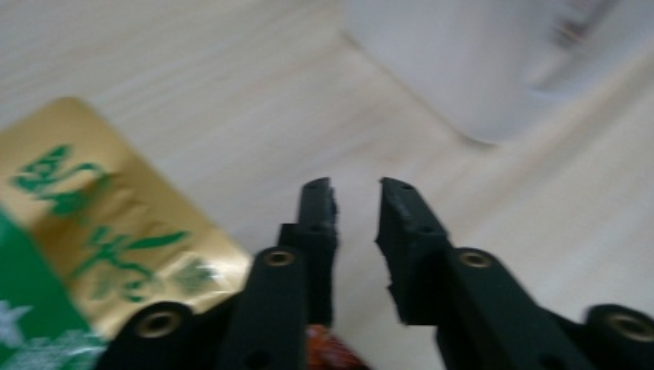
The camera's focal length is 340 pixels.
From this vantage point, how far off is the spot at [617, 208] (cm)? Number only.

16.7

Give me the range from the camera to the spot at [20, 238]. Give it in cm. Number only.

15.2

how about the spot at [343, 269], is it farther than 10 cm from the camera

Yes

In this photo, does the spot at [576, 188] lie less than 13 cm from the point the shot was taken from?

No

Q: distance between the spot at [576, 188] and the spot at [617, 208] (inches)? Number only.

0.8

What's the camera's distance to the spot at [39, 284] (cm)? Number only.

14.2

